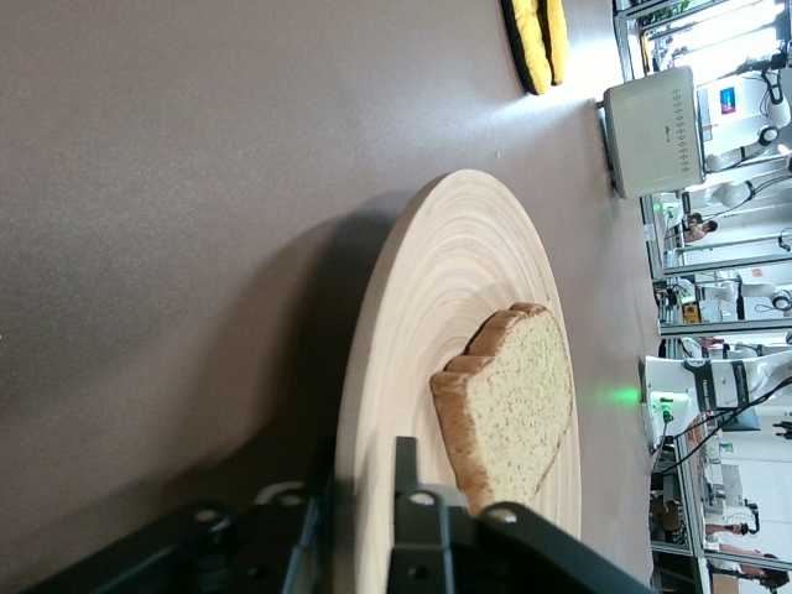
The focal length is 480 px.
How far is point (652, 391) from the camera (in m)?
1.14
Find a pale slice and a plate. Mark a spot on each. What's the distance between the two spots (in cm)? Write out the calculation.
Pale slice: pixel (504, 395), depth: about 26.7 cm
Plate: pixel (463, 254), depth: about 25.2 cm
Difference across the image: about 8.1 cm
Depth difference = 26.7 - 25.2 = 1.5 cm
Distance = sqrt(difference across the image^2 + depth difference^2) = sqrt(8.1^2 + 1.5^2) = 8.2 cm
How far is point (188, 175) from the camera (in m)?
0.16
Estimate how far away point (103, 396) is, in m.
0.13
